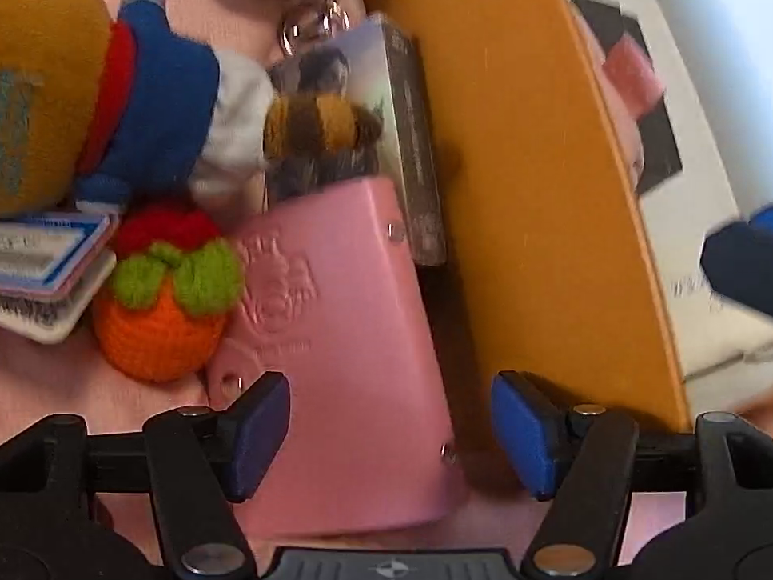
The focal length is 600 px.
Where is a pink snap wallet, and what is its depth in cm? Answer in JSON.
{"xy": [340, 340], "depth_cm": 16.4}
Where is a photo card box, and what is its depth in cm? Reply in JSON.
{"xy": [396, 93], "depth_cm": 18.9}
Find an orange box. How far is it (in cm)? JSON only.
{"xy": [492, 69], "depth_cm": 16.3}
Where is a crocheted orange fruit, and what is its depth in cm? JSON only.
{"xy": [165, 316], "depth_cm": 15.1}
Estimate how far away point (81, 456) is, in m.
0.079
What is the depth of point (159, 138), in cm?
14.3
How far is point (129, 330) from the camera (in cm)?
14.9
